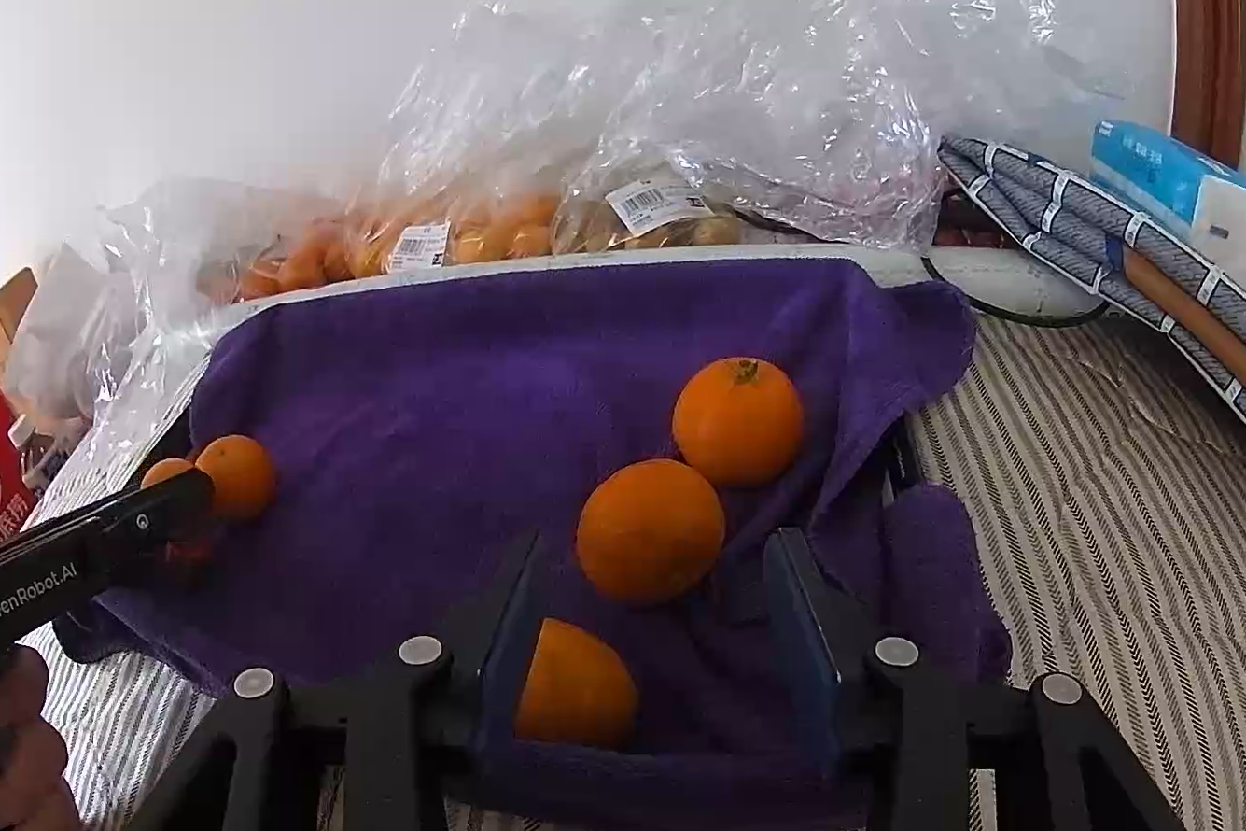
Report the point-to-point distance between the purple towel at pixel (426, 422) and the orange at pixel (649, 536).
14.1 centimetres.

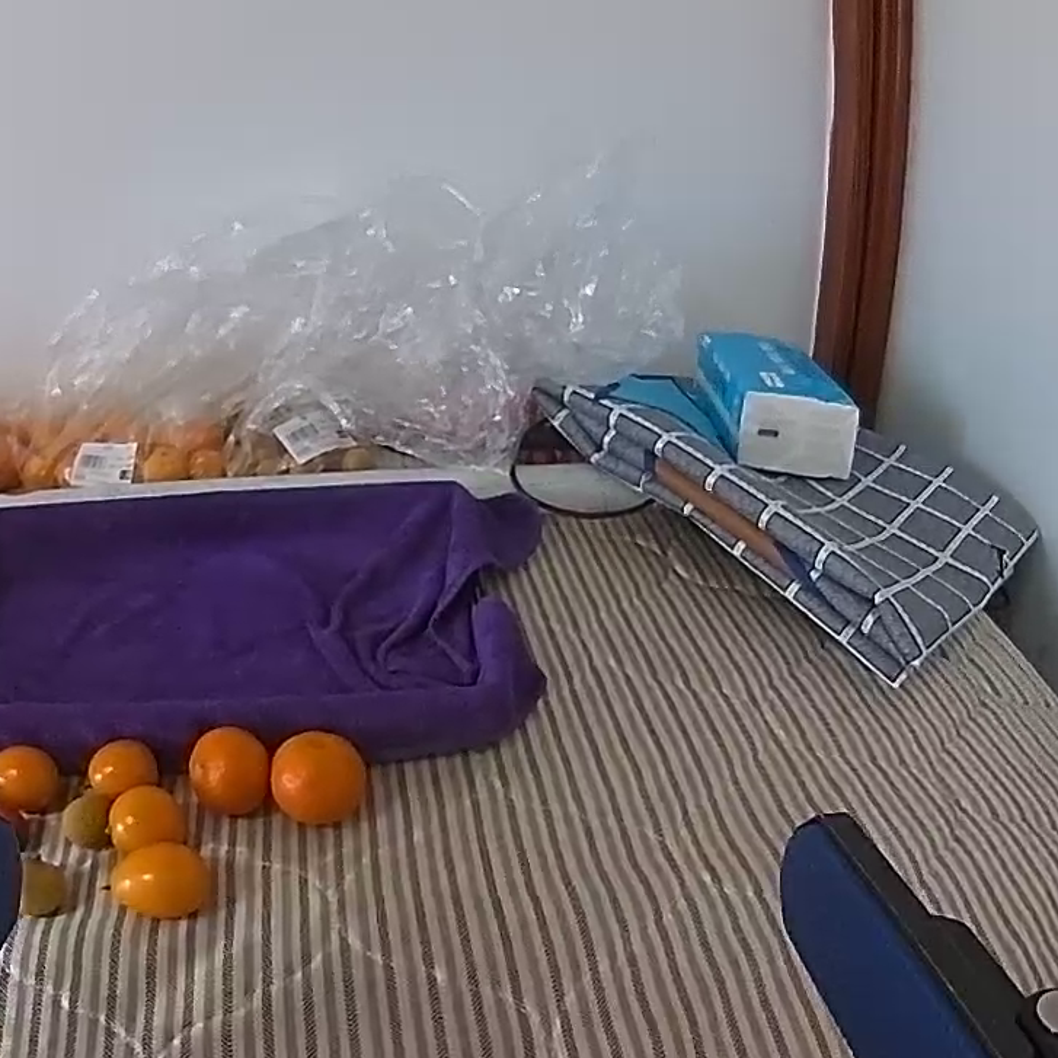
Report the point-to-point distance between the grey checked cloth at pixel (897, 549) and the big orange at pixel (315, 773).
39.4 centimetres.

